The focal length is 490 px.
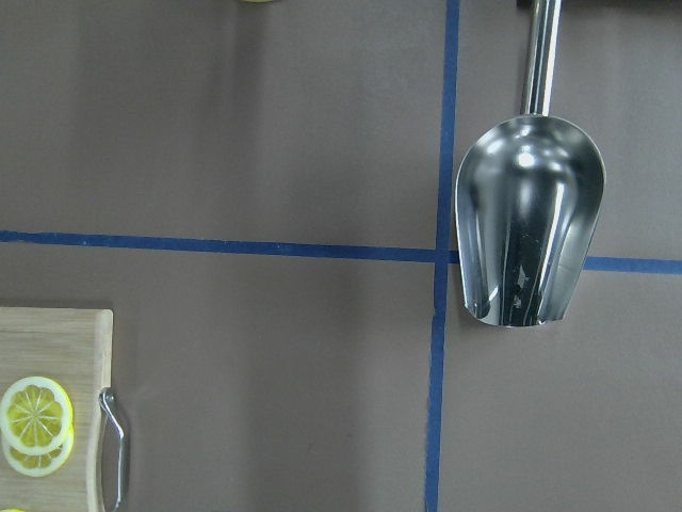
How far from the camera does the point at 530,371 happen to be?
364 mm

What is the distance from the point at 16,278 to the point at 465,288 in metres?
0.363

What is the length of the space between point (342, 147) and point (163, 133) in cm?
14.8

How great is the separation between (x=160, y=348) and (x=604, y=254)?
13.73 inches

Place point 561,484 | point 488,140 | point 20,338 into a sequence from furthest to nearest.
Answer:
point 20,338
point 561,484
point 488,140

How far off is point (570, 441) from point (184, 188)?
0.352 metres

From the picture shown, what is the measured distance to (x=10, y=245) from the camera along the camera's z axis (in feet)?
1.352

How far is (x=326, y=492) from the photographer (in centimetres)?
37.4

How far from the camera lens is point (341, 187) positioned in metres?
0.387

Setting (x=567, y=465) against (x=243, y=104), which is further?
(x=243, y=104)

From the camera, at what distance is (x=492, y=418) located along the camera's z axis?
0.365 m

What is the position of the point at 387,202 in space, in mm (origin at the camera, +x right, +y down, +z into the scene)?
(35, -41, 382)

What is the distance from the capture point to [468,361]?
0.369 m

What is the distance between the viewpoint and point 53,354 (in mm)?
385

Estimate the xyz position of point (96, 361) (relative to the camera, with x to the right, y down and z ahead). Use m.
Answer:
(-0.191, 0.083, 0.382)

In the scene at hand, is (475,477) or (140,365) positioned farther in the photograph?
(140,365)

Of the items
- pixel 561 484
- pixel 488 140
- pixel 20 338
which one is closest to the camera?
pixel 488 140

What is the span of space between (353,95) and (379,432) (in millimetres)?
262

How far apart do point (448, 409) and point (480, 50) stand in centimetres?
27.5

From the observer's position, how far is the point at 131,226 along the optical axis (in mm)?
402

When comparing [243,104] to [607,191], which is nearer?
[607,191]

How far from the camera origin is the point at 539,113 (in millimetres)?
328

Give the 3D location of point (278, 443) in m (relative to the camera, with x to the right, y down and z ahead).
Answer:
(-0.049, 0.145, 0.380)
